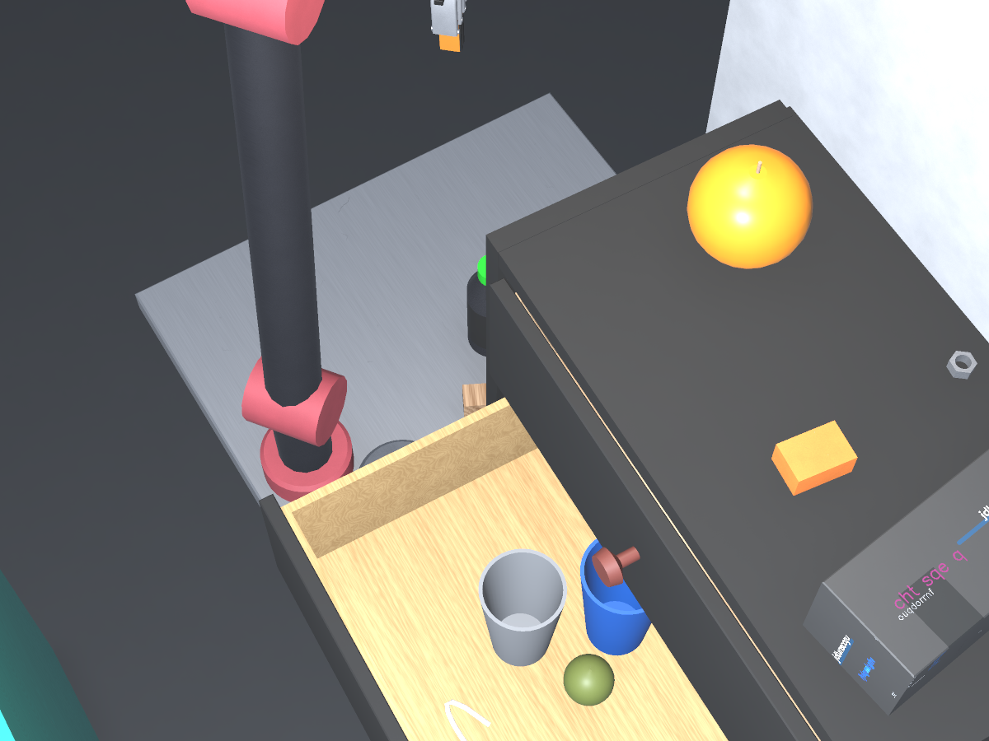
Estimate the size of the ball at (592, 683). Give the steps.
Physical size ≈ 3.9 cm
Opposite edges: (570, 661), (606, 697)
Size in the image = √((606 − 570)² + (697 − 661)²) = 51 px
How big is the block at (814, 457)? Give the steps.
Physical size ≈ 4.7 cm
Opposite edges: (780, 472), (848, 443)
Size in the image = √((848 − 780)² + (472 − 443)²) = 74 px
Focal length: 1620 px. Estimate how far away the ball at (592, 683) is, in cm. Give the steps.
Depth = focal length × physical size / size in the image = 1620 × 3.9 / 51 = 123.9 cm
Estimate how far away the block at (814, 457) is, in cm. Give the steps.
Depth = focal length × physical size / size in the image = 1620 × 4.7 / 74 = 102.9 cm
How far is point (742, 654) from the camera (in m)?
1.001
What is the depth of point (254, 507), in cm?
229.1
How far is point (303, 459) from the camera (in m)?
1.492
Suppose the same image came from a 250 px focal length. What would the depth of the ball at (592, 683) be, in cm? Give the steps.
Depth = focal length × physical size / size in the image = 250 × 3.9 / 51 = 19.1 cm
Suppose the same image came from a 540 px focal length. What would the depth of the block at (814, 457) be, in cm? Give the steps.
Depth = focal length × physical size / size in the image = 540 × 4.7 / 74 = 34.3 cm
